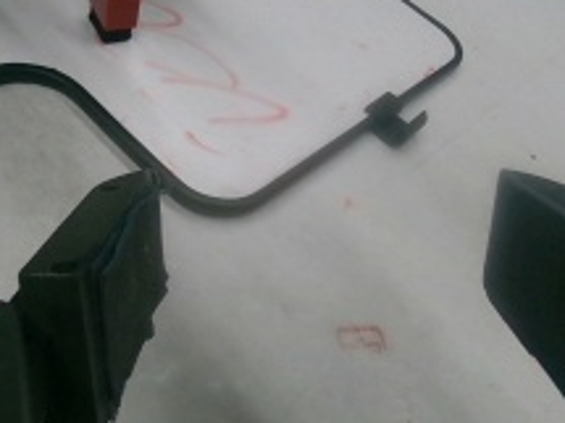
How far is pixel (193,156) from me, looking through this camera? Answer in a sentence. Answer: The depth of pixel (193,156) is 6.7 in.
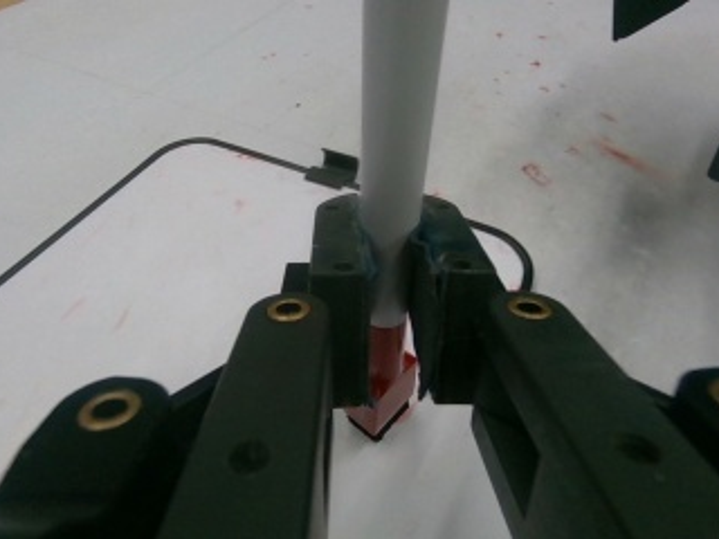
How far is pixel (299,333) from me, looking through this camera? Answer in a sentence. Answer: The depth of pixel (299,333) is 2.7 in.
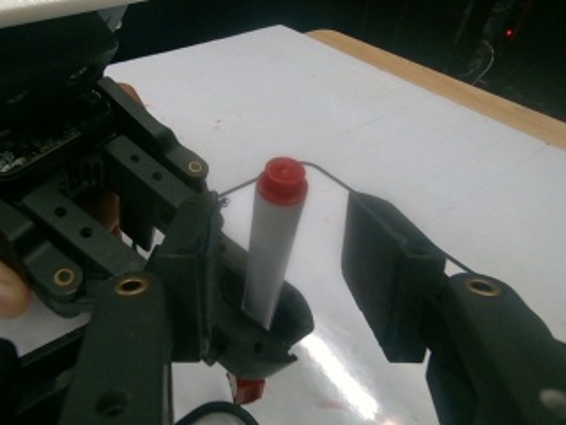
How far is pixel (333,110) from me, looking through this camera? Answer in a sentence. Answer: The depth of pixel (333,110) is 15.5 in.
